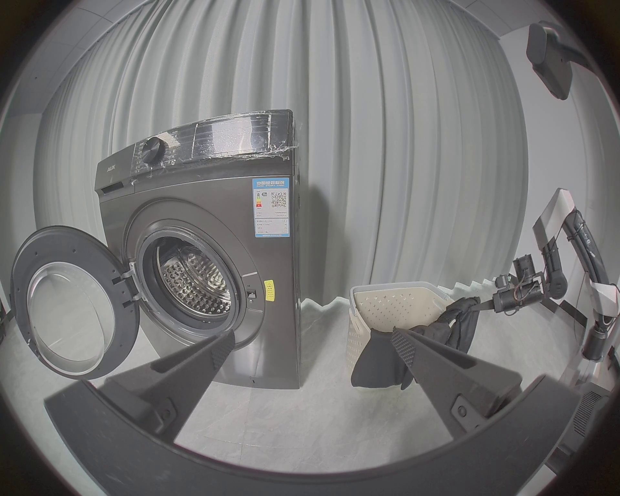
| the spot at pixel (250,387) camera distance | 51.8 cm |
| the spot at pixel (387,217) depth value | 91.9 cm |
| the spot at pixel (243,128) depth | 25.3 cm |
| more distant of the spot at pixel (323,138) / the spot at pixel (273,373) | the spot at pixel (323,138) |
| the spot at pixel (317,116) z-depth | 72.4 cm |
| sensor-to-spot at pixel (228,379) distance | 50.0 cm |
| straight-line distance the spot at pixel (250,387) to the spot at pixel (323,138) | 116.4 cm |
